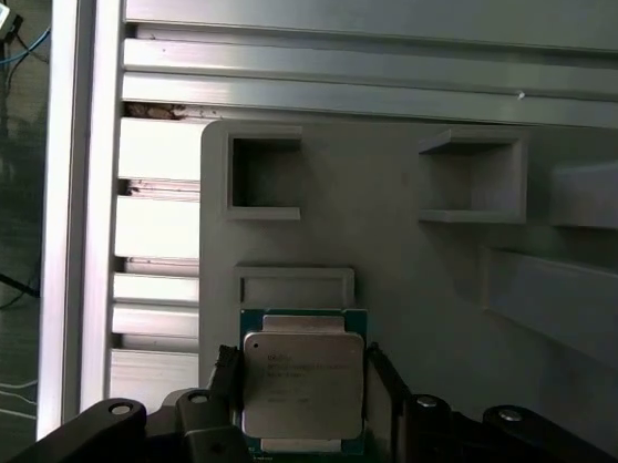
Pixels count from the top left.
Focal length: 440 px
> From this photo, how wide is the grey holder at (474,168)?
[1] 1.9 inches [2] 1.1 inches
1
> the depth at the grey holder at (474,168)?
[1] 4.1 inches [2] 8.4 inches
2
